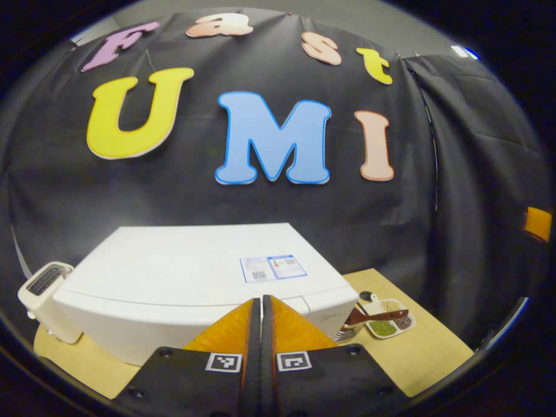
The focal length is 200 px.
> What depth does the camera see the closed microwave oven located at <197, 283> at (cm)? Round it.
The camera is 22 cm from the closed microwave oven located at <197, 283>.
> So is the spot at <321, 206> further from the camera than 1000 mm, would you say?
No
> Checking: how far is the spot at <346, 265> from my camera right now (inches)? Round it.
About 28 in from the camera.
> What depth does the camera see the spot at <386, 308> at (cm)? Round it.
About 46 cm.
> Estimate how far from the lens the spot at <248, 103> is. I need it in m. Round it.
0.48 m.
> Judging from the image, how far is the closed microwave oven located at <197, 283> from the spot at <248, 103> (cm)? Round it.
It comes to 52 cm.
